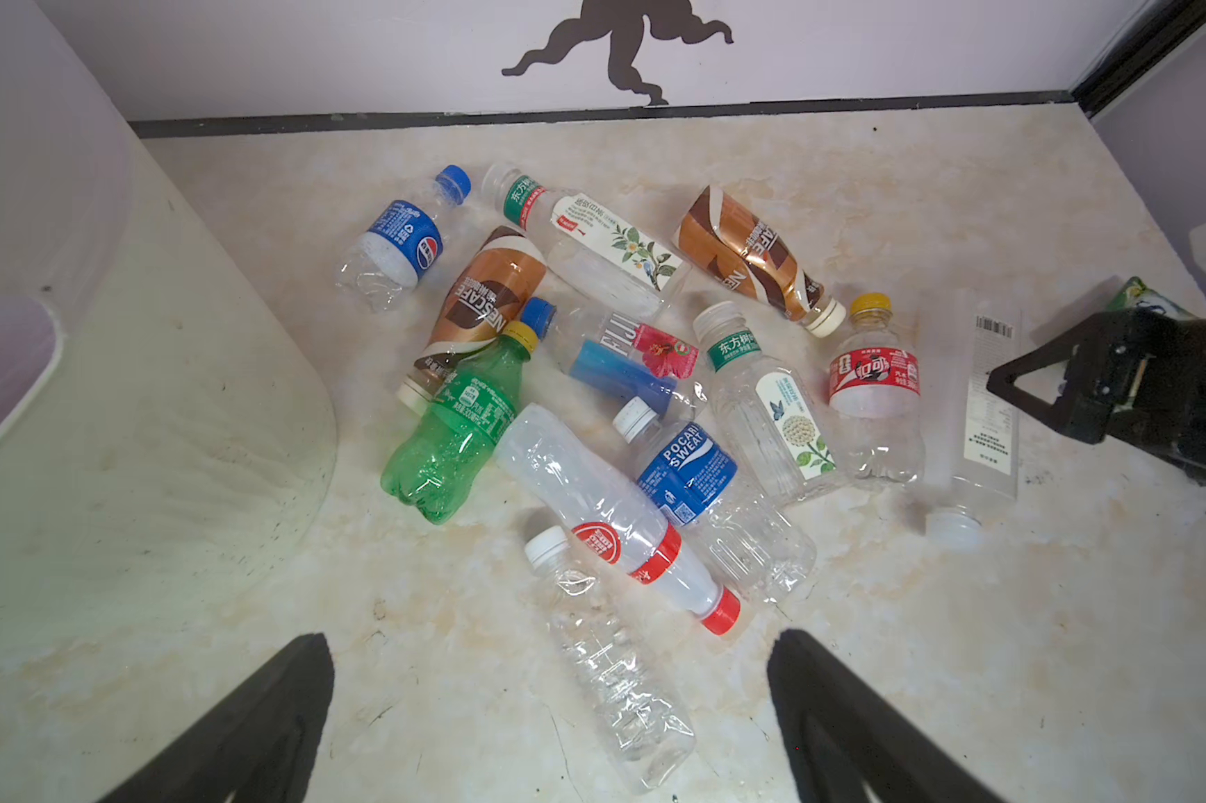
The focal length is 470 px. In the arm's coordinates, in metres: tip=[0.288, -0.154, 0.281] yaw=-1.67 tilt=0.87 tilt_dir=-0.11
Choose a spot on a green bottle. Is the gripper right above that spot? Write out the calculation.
Green bottle: pixel (435, 463)
Going straight down, the gripper lands at: (535, 625)
Gap right in the image ≈ -0.071 m
Gap up in the image ≈ 0.099 m
Image right, in the arm's axes = (cos(yaw), sin(yaw)) = (cos(-1.67), sin(-1.67)) = (-0.099, -0.995)
Image up, in the arm's axes = (-sin(yaw), cos(yaw)) = (0.995, -0.099)
Move = gap right × image right + gap up × image up = -0.071 × (-0.099, -0.995) + 0.099 × (0.995, -0.099) = (0.106, 0.061) m
Goal = tip + move = (0.288, -0.154) + (0.106, 0.061) = (0.394, -0.093) m
Length of the move = √(0.106² + 0.061²) = 0.122 m
Lined up (within 0.02 m)? 0.122 ≥ 0.02, so no
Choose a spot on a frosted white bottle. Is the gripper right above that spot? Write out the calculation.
Frosted white bottle: pixel (772, 432)
Going straight down, the gripper lands at: (535, 625)
Gap right in the image ≈ 0.176 m
Gap up in the image ≈ 0.123 m
Image right, in the arm's axes = (cos(yaw), sin(yaw)) = (cos(-1.67), sin(-1.67)) = (-0.099, -0.995)
Image up, in the arm's axes = (-sin(yaw), cos(yaw)) = (0.995, -0.099)
Move = gap right × image right + gap up × image up = 0.176 × (-0.099, -0.995) + 0.123 × (0.995, -0.099) = (0.105, -0.187) m
Goal = tip + move = (0.288, -0.154) + (0.105, -0.187) = (0.393, -0.341) m
Length of the move = √(0.105² + (-0.187)²) = 0.214 m
Lined up (within 0.02 m)? 0.214 ≥ 0.02, so no
